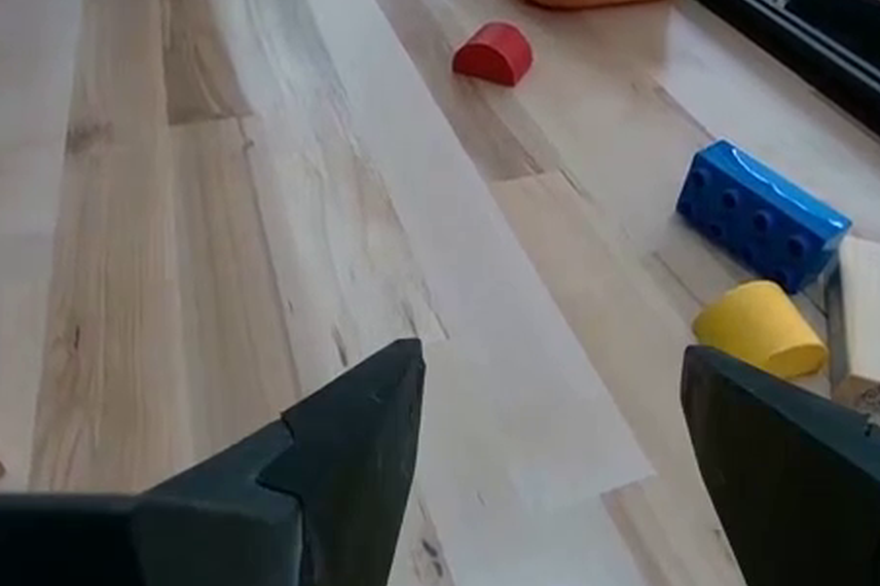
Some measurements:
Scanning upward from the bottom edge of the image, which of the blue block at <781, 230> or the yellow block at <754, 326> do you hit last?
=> the blue block
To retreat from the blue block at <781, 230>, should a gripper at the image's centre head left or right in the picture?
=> left
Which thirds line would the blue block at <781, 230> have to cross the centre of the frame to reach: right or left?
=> left
